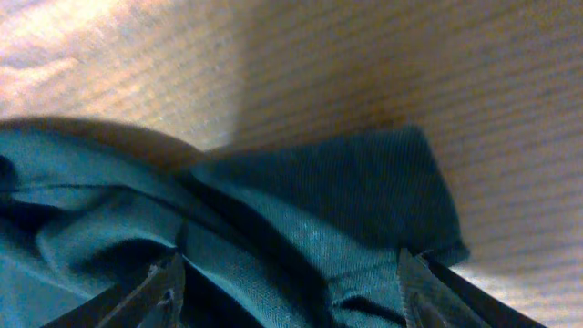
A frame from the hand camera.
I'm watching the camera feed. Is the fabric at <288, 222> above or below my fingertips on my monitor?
above
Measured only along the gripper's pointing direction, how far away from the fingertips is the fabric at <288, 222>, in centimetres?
1.4
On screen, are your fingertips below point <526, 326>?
no
